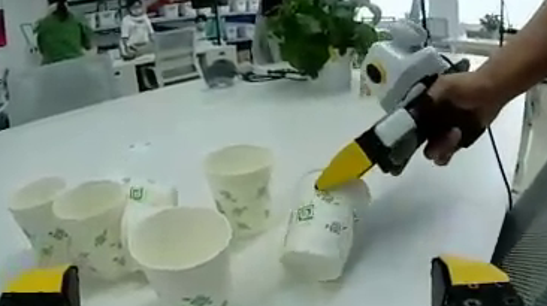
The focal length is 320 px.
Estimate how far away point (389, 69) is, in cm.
29.6
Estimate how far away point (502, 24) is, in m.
2.146
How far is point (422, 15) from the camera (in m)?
2.008
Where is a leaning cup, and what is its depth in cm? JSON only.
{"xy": [317, 232], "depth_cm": 23.9}
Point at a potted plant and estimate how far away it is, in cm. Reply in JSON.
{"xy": [317, 32], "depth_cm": 80.7}
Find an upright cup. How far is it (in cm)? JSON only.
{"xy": [239, 187], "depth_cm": 29.4}
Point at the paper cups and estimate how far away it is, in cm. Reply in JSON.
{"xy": [187, 224], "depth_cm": 23.4}
